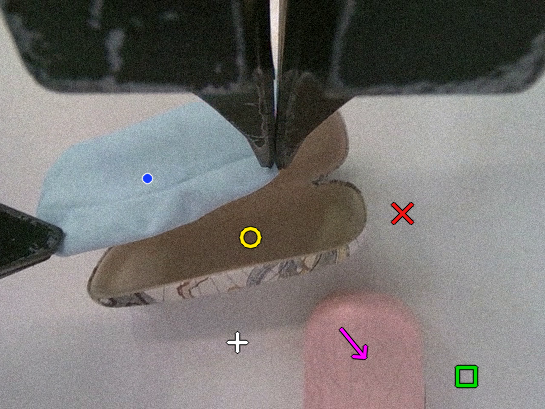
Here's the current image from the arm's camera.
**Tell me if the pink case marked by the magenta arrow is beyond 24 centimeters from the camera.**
no

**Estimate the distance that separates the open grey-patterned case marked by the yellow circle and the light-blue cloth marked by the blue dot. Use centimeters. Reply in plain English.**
Measured point to point, the open grey-patterned case marked by the yellow circle and the light-blue cloth marked by the blue dot are 6.8 centimeters apart.

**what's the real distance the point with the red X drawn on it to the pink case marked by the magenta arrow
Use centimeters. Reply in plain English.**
The distance from the point with the red X drawn on it to the pink case marked by the magenta arrow is 8.1 centimeters.

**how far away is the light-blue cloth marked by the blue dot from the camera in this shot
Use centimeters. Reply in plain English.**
The light-blue cloth marked by the blue dot appears at a camera distance of 16.6 centimeters.

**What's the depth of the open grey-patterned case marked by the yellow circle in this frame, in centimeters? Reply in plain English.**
The camera's distance to the open grey-patterned case marked by the yellow circle comes out to 20.8 centimeters.

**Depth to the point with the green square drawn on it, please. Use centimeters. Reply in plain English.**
From the lens, the point with the green square drawn on it is about 20.4 centimeters away.

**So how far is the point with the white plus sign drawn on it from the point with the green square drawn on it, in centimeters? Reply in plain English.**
The distance from the point with the white plus sign drawn on it to the point with the green square drawn on it is 13.4 centimeters.

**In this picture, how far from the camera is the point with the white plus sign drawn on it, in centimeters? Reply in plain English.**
The distance between the lens and the point with the white plus sign drawn on it is 23.4 centimeters.

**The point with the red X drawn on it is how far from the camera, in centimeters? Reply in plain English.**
The depth of the point with the red X drawn on it is 20.9 centimeters.

